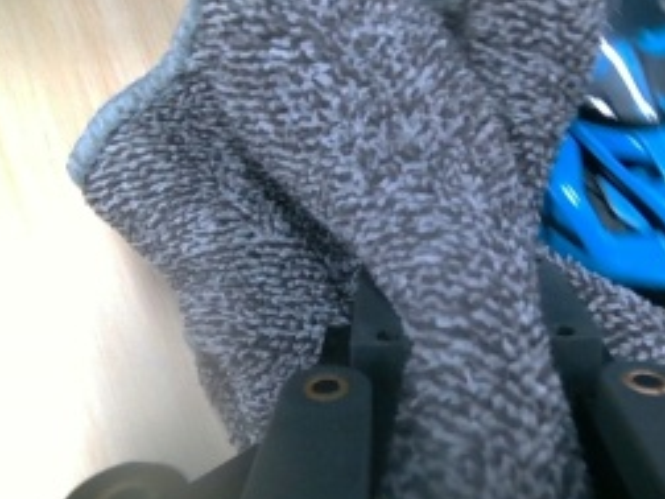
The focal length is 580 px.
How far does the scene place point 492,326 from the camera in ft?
0.23

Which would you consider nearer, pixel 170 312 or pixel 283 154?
pixel 283 154

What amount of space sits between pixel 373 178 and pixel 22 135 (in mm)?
126

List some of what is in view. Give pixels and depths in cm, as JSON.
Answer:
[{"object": "grey cloth", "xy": [370, 170], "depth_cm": 8.5}]

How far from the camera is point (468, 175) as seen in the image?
8.1 cm

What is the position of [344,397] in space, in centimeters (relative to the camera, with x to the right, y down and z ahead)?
(0.2, 1.8, 6.8)

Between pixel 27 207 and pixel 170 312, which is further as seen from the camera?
pixel 27 207

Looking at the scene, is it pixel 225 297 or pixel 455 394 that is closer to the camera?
pixel 455 394

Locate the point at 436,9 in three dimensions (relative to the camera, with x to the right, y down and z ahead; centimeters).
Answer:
(1.6, -3.7, 8.9)

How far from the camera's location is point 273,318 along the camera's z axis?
0.10m

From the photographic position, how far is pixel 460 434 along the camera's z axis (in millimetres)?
66

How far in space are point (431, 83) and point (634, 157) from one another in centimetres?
4.7

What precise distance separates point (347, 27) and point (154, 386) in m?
0.09

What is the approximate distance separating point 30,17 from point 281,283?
0.14 m

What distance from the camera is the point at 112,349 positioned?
14.0 cm

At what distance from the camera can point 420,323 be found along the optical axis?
7.5 centimetres

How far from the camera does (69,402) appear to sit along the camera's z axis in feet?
0.45

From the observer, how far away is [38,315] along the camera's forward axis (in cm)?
14.7
